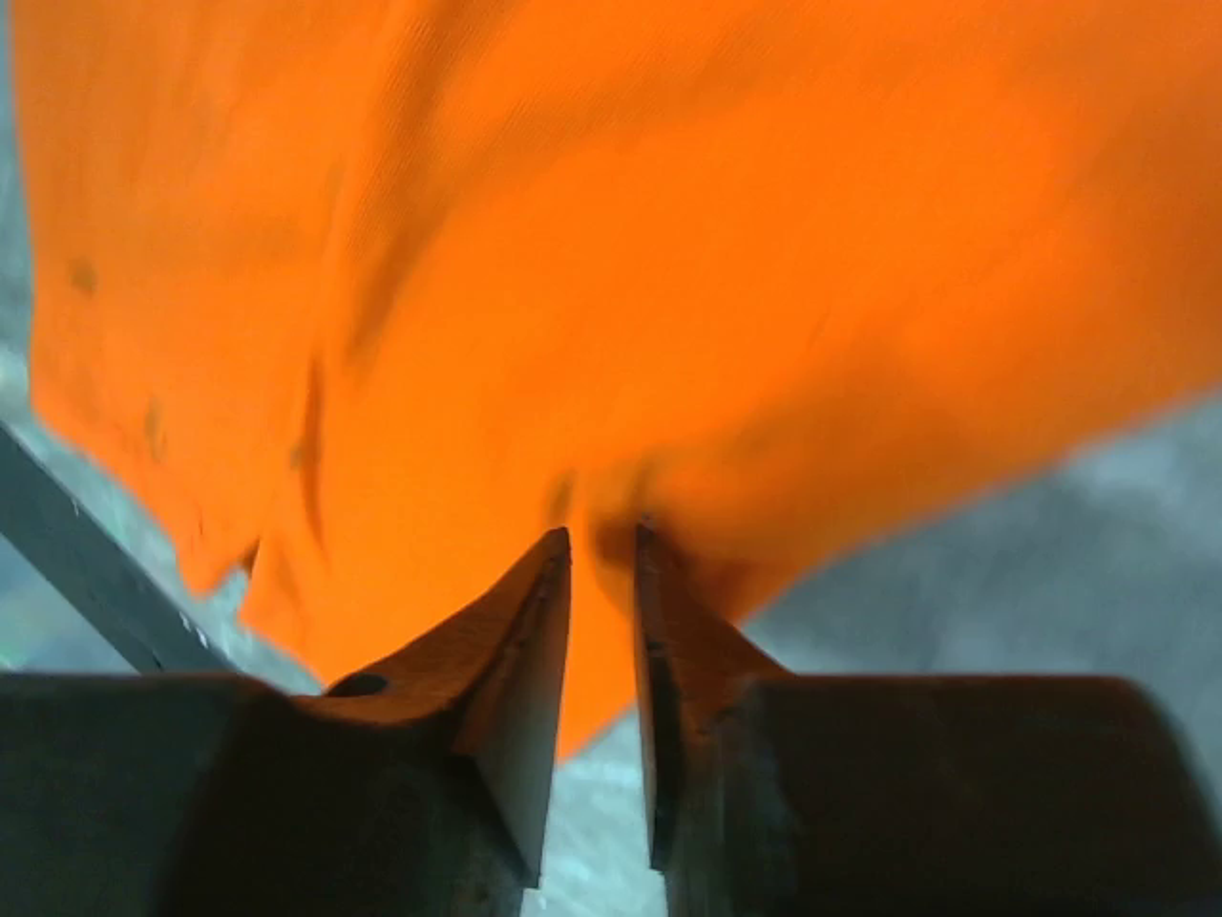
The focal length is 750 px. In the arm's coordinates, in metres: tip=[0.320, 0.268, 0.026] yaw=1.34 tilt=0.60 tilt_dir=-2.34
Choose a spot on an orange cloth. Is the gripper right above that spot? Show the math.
Orange cloth: at (669, 249)
Where the gripper would land: (615, 530)
Offset right in the image ≈ 0.010 m
Offset up in the image ≈ 0.059 m
Image right, in the arm's axes = (cos(yaw), sin(yaw)) = (cos(1.34), sin(1.34)) = (0.229, 0.973)
Image up, in the arm's axes = (-sin(yaw), cos(yaw)) = (-0.973, 0.229)
Move = offset right · image right + offset up · image up = 0.010 · (0.229, 0.973) + 0.059 · (-0.973, 0.229) = (-0.055, 0.023) m
Goal = tip + move = (0.320, 0.268) + (-0.055, 0.023) = (0.265, 0.291) m
Length of the move = √((-0.055)² + 0.023²) = 0.060 m
Lined up (within 0.02 m)? 0.060 ≥ 0.02, so no
